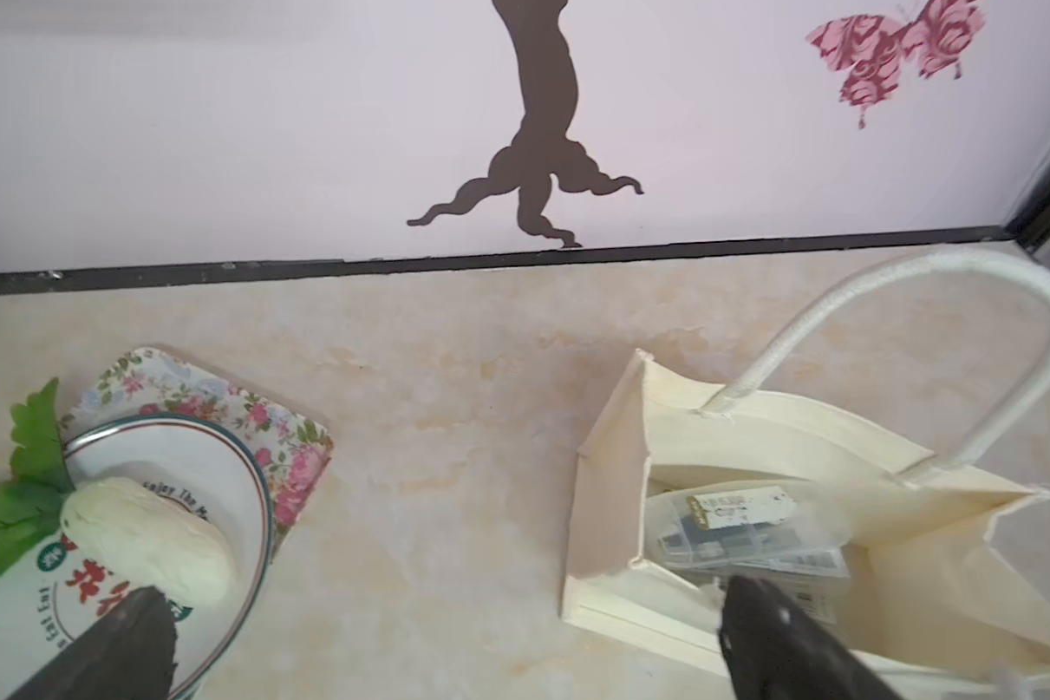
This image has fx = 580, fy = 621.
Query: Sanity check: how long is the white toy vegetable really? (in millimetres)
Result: about 125 mm
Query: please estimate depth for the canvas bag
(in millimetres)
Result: about 332 mm
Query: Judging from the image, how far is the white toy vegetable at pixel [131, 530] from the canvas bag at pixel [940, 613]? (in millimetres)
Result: about 483 mm
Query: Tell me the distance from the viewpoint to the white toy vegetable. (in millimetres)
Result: about 368 mm
